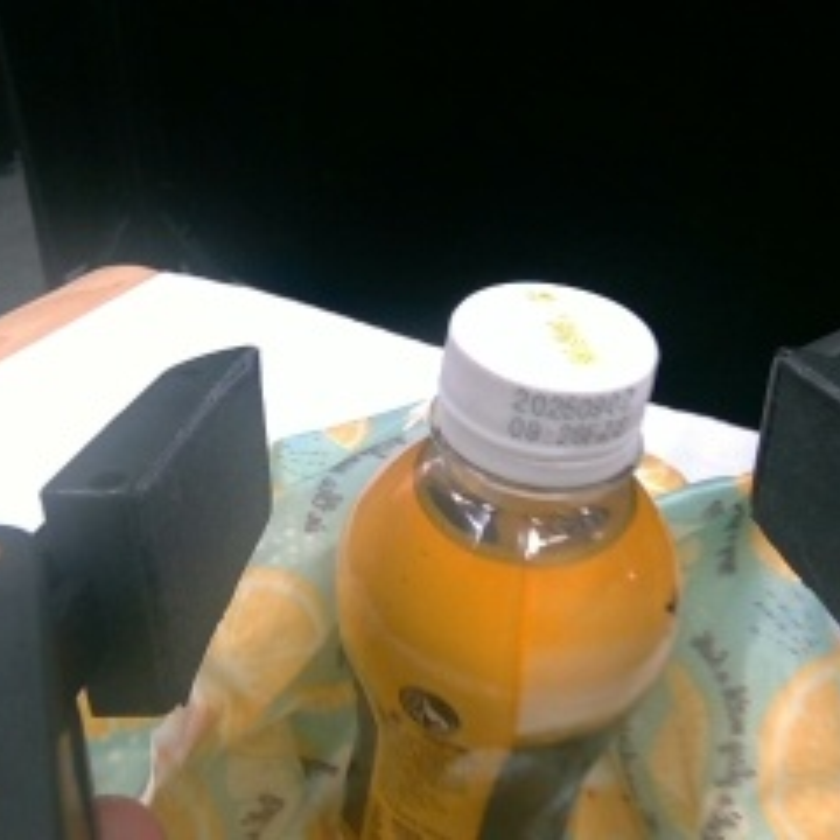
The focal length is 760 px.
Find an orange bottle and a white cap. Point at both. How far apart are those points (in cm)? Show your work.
Orange bottle: pixel (509, 561), depth ~ 11.0 cm
White cap: pixel (551, 348), depth ~ 10.3 cm
Gap across the image ~ 3.1 cm
Depth gap = 11.0 - 10.3 = 0.7 cm
Distance = sqrt(gap across the image**2 + depth gap**2) = sqrt(3.1**2 + 0.7**2) = 3.2 cm
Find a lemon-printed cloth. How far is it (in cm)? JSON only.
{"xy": [761, 750], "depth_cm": 16.9}
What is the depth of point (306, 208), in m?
1.26
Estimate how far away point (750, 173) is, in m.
0.85
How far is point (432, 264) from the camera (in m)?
1.16
